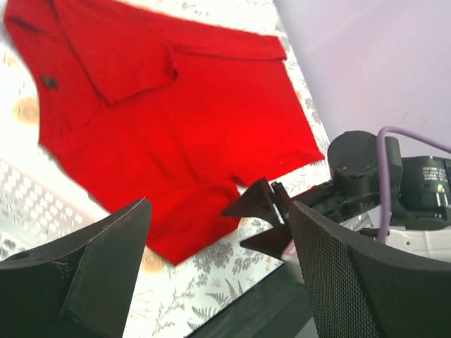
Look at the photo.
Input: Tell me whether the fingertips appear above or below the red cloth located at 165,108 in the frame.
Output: In the frame, the fingertips are below the red cloth located at 165,108.
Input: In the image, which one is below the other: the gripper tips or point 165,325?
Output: Point 165,325 appears below the gripper tips in the image.
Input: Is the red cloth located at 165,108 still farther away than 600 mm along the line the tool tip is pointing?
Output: No
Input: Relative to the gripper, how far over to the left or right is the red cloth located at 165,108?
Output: It's 91 mm left.
